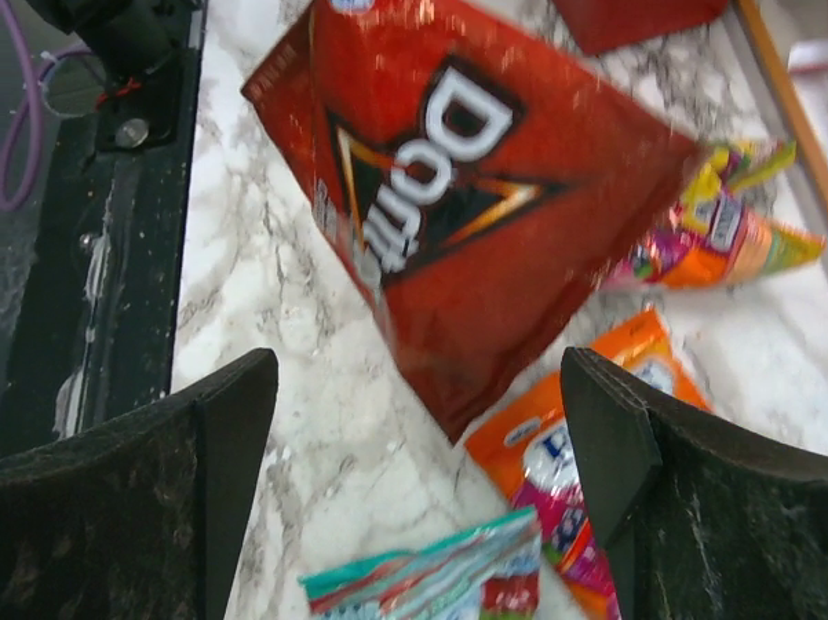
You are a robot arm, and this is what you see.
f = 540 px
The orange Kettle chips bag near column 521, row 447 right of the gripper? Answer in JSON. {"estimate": true}
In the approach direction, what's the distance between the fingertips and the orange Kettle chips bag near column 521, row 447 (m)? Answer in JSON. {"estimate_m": 0.045}
